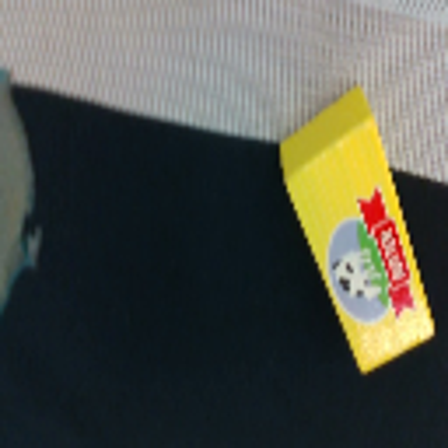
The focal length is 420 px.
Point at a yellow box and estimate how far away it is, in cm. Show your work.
Position in the image: (337, 180)
Endpoints: (310, 243), (401, 218)
Apparent span = sqrt((401 - 310)**2 + (243 - 218)**2) = 94 px
Actual span ~ 3.4 cm
Depth = focal length * actual span / apparent span = 420 * 3.4 / 94 = 15.2 cm
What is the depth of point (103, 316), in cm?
19.9
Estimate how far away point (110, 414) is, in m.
0.23
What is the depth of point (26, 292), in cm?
19.4
